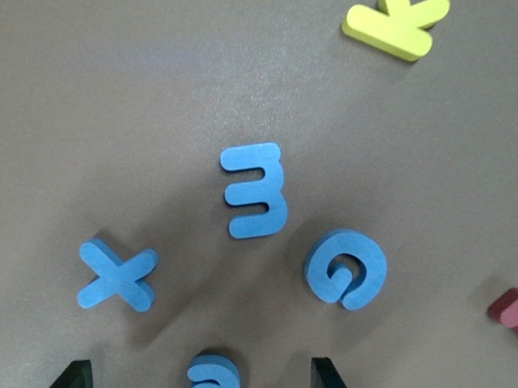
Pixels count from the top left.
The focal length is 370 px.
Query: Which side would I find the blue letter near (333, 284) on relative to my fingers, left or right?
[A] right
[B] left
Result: [A]
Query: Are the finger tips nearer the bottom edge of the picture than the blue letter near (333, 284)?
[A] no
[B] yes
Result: [B]
